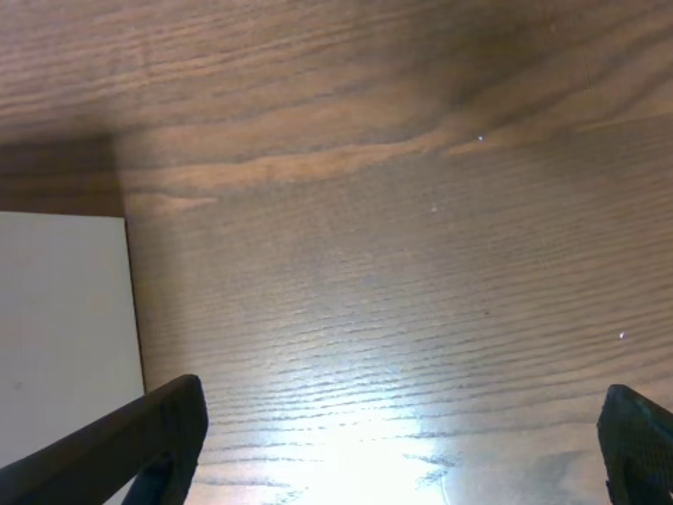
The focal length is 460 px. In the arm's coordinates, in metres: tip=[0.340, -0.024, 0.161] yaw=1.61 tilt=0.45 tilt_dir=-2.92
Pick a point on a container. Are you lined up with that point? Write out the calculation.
Container: at (39, 337)
Spot straight below the gripper: (426, 314)
Error right in the image ≈ -0.177 m
Error up in the image ≈ -0.006 m
Image right, in the arm's axes = (cos(yaw), sin(yaw)) = (cos(1.61), sin(1.61)) = (-0.039, 0.999)
Image up, in the arm's axes = (-sin(yaw), cos(yaw)) = (-0.999, -0.039)
Move = error right × image right + error up × image up = -0.177 × (-0.039, 0.999) + (-0.006) × (-0.999, -0.039) = (0.013, -0.177) m
Target = tip + move = (0.340, -0.024) + (0.013, -0.177) = (0.353, -0.201) m
Distance to move = √(0.013² + (-0.177)²) = 0.177 m
Lined up (within 0.02 m)? 0.177 ≥ 0.02, so no
